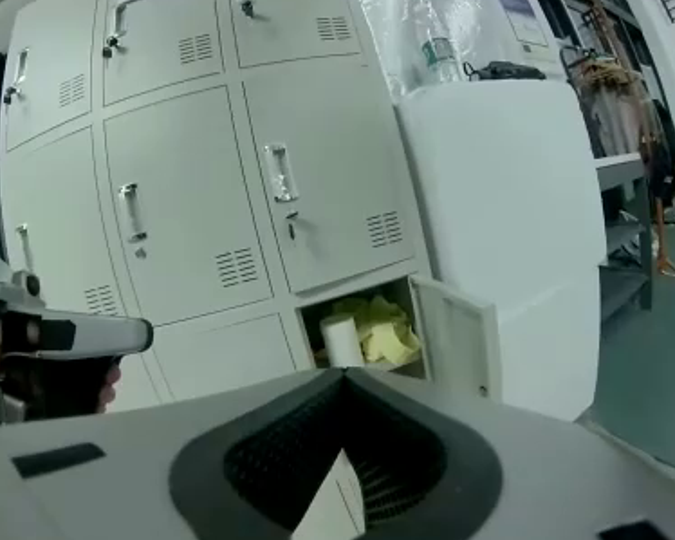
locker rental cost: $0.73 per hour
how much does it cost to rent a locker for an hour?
$0.73
From this vantage point, how far off is the spot at pixel x=506, y=148? (in millimetres) Use a full sentence.
The range from the camera to the spot at pixel x=506, y=148 is 483 millimeters.
What's the z-distance of the top locker door at x=166, y=37 from the camera? (in millimetres) Use a full sentence.
The scene depth at the top locker door at x=166, y=37 is 393 millimeters.
how far is it the top locker door at x=166, y=37 to the spot at pixel x=506, y=148
(in millimetres) Use a full sentence.
A straight line from the top locker door at x=166, y=37 to the spot at pixel x=506, y=148 would be 759 millimeters long.
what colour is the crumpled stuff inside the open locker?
pale yellow
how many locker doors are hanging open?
just one locker door is open.
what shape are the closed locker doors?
rectangular
